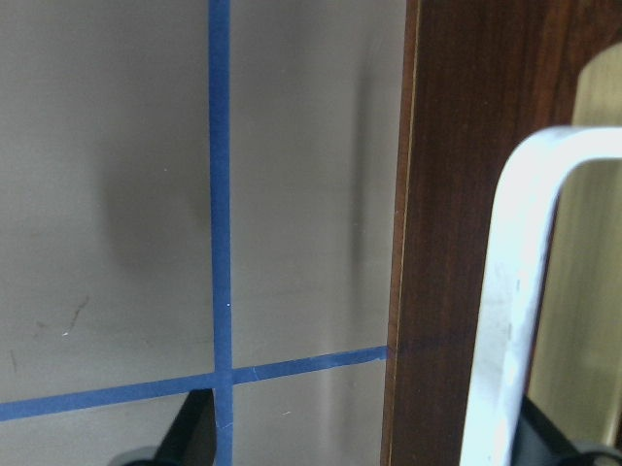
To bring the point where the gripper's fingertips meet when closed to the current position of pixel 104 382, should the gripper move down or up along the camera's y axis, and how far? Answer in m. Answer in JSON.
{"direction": "down", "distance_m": 0.021}

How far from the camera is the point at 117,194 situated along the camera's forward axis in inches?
8.65

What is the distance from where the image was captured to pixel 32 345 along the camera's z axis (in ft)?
0.732

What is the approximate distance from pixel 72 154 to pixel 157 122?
0.041 meters

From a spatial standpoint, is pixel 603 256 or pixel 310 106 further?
pixel 310 106

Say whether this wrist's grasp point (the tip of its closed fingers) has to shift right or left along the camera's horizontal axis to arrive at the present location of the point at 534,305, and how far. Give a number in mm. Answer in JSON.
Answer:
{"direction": "right", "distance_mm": 45}

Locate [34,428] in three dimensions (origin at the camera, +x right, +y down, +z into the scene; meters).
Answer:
(-0.145, 0.101, 0.233)

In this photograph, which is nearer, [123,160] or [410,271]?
[123,160]

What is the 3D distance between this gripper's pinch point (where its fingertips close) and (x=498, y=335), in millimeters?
62

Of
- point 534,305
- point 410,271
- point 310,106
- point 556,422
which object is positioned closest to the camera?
point 534,305

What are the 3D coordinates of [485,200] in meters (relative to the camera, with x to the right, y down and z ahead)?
(0.078, -0.016, 0.205)

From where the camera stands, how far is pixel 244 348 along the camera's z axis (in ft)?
0.864

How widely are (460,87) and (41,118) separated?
19.2 cm

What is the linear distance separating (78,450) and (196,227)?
0.455ft

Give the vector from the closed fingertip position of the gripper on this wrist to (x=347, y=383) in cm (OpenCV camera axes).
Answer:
(1.0, 4.1, 13.6)

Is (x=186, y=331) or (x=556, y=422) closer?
(x=556, y=422)

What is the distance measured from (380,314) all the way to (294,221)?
0.286ft

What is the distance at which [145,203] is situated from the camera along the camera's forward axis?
0.225 meters

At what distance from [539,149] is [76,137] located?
0.631 feet

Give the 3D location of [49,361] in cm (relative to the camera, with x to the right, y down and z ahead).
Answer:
(-13.4, 6.4, 22.8)

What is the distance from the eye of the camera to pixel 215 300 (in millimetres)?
250

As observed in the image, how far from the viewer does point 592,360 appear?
0.423 ft

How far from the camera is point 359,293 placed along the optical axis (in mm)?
282

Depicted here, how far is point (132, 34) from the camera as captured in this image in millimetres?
206

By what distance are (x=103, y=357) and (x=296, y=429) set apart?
12.9cm

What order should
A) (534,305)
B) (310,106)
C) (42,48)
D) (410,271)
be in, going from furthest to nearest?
(410,271)
(310,106)
(42,48)
(534,305)

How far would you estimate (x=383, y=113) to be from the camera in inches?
10.18
